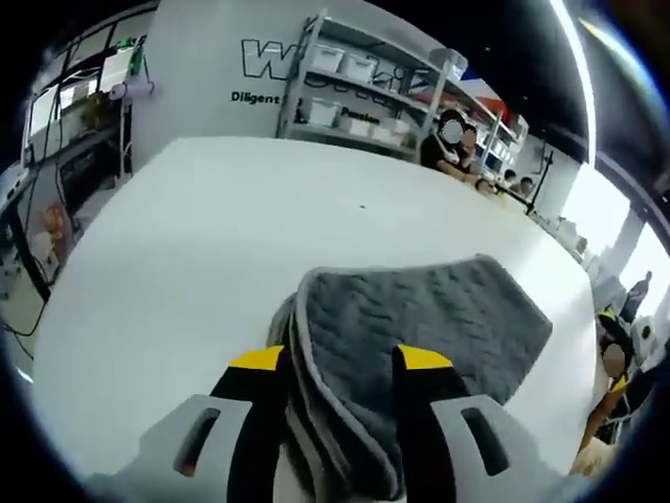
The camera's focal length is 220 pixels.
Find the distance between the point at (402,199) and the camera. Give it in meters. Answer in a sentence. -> Measured from the camera, the point at (402,199) is 0.491 meters away.
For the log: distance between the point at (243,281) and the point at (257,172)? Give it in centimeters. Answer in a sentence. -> A string stretched from the point at (243,281) to the point at (257,172) would measure 30.1 centimeters.
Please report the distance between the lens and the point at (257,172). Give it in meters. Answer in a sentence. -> The point at (257,172) appears at a camera distance of 0.409 meters.
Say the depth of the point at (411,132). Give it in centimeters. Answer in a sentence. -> The point at (411,132) sits 217.0 centimeters from the camera.
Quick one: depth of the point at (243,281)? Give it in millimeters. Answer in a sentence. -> The point at (243,281) is at a depth of 188 millimeters.
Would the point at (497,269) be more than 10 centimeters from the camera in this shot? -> yes
